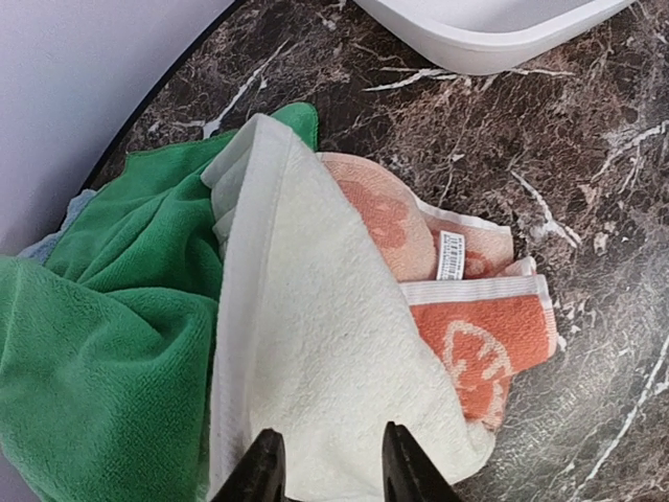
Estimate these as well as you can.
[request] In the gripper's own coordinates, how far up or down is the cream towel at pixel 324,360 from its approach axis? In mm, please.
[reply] 21 mm down
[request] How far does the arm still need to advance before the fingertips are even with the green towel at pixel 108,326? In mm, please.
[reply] about 35 mm
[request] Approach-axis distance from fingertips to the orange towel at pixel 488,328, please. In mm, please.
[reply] about 82 mm
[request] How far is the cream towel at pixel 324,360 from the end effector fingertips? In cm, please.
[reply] about 6.5 cm
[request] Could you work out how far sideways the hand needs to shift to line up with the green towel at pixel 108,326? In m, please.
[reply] 0.088 m to the left
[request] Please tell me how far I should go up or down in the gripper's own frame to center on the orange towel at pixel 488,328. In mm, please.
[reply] 22 mm down
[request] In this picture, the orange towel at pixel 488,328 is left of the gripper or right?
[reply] right
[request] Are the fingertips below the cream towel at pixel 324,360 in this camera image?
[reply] yes
